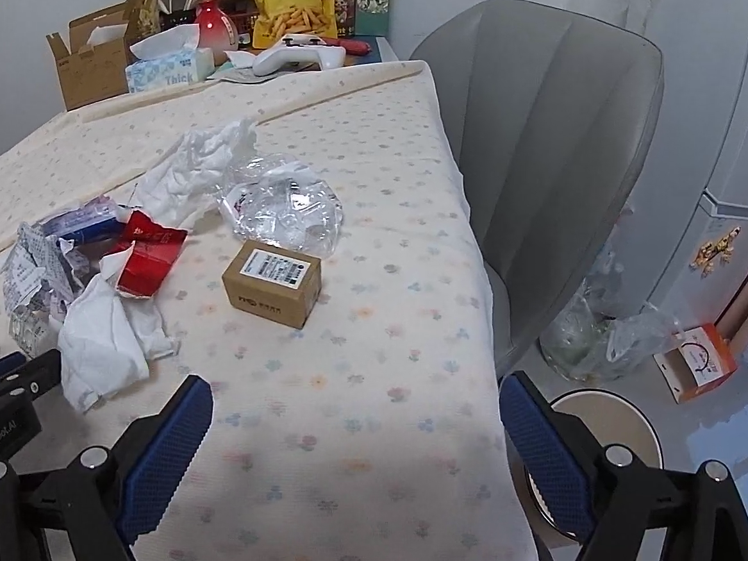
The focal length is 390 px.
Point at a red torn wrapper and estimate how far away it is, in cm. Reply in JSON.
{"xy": [156, 245], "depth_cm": 24.3}
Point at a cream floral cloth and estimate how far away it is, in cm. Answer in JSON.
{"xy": [345, 514], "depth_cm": 13.9}
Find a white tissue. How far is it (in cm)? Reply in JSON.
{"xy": [181, 186], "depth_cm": 25.4}
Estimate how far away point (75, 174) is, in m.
0.362
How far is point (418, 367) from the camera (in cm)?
19.2
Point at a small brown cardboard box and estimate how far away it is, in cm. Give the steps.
Pixel: (270, 282)
Endpoints: (260, 315), (282, 249)
Span in pixels = √((282 - 260)² + (315 - 249)²) = 70 px
Physical span ≈ 3.9 cm
Depth = focal length × physical span / span in pixels = 390 × 3.9 / 70 = 21.7 cm
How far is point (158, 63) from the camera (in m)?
0.528
